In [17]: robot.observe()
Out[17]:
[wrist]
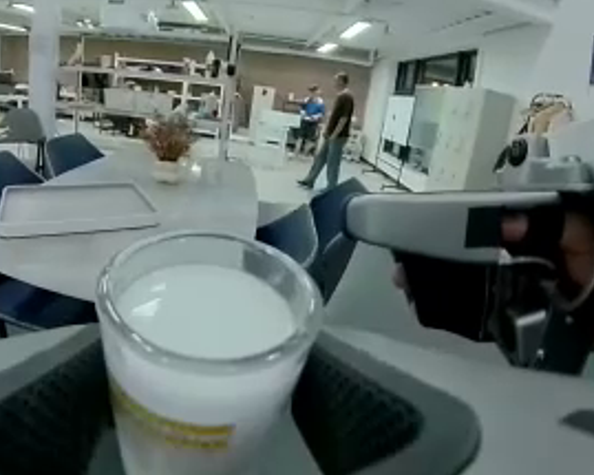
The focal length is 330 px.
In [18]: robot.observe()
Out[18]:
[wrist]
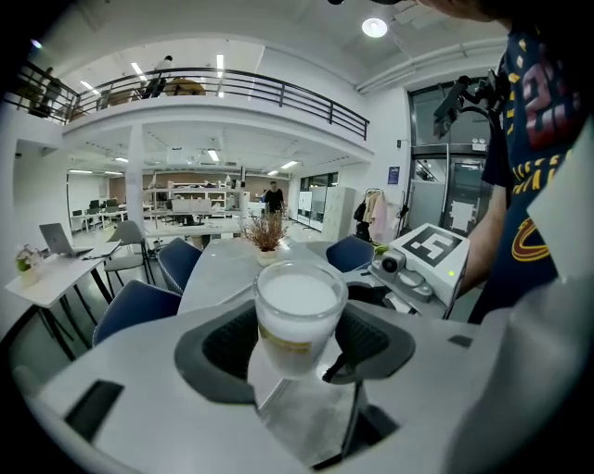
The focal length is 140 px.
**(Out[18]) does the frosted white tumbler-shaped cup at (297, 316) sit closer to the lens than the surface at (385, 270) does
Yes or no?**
yes

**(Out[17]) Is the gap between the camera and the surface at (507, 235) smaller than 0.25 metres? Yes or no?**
yes

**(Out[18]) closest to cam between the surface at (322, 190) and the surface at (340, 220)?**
Pretty sure it's the surface at (340, 220).

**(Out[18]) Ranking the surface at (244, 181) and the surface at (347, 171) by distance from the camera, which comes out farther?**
That's the surface at (347, 171).

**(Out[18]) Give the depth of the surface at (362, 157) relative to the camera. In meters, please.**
3.30 metres.

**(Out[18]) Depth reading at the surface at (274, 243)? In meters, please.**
Close to 0.64 metres.

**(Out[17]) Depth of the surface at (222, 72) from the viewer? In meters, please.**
Roughly 2.81 metres.

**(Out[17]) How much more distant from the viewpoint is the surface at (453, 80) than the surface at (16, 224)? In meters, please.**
By about 4.55 metres.

